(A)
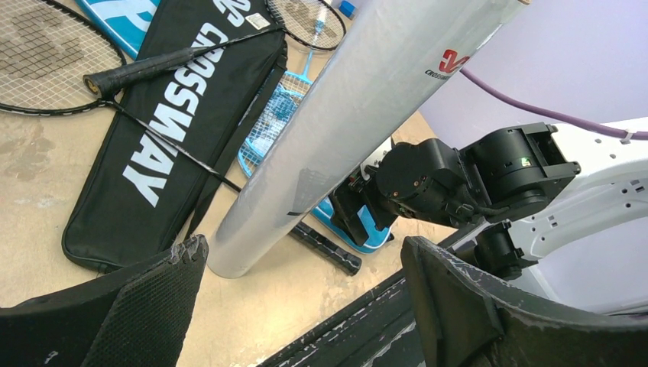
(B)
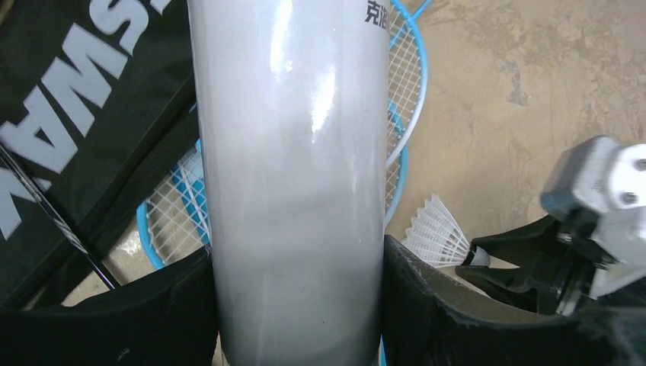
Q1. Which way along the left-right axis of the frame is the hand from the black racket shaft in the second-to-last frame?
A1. Right

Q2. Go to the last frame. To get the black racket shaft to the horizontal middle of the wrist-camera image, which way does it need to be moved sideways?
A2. Right

